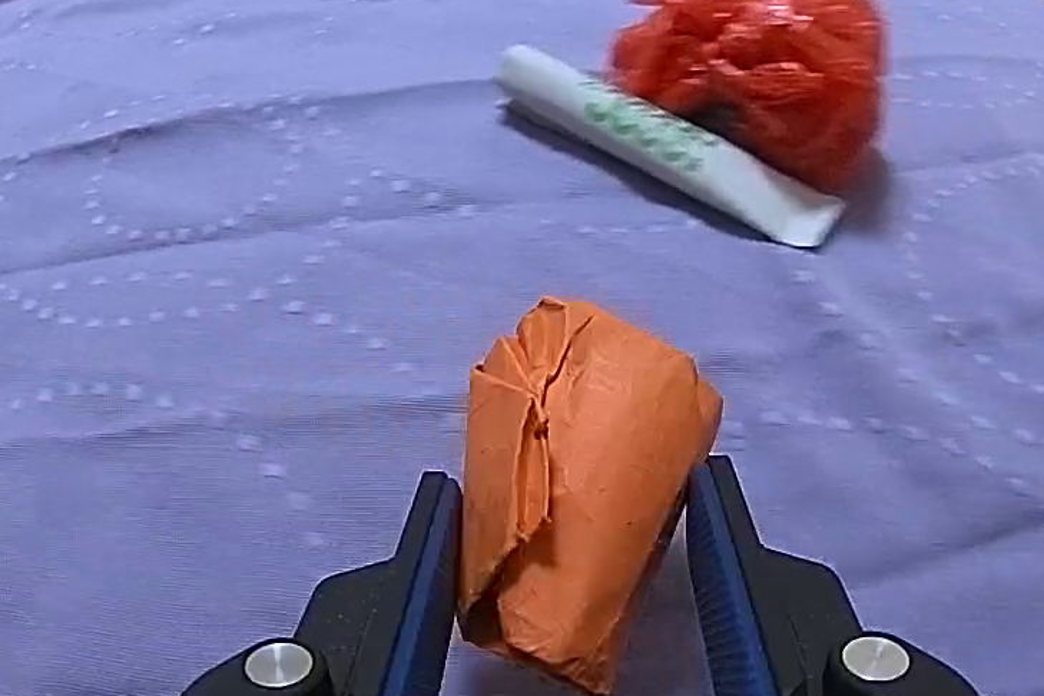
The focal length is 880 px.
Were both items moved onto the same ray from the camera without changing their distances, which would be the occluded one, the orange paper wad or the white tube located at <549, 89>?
The white tube
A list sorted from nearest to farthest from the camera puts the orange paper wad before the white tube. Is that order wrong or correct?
Correct
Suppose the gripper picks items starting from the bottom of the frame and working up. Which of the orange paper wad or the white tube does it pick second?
The white tube
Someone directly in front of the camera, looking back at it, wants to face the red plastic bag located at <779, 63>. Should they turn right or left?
Left
